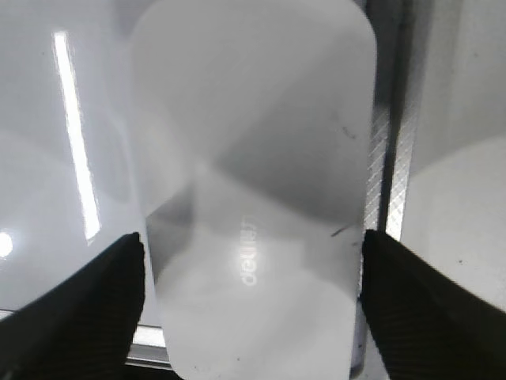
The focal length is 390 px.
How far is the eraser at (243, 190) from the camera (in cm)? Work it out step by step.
Actual span ≈ 5.8 cm
Edges: (145, 190), (365, 190)
Span in pixels = 365 - 145 = 220 px
Distance = focal length * actual span / span in pixels = 390 * 5.8 / 220 = 10.3 cm
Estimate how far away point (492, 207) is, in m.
0.137
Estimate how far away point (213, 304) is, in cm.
11.7
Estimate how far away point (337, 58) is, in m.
0.089
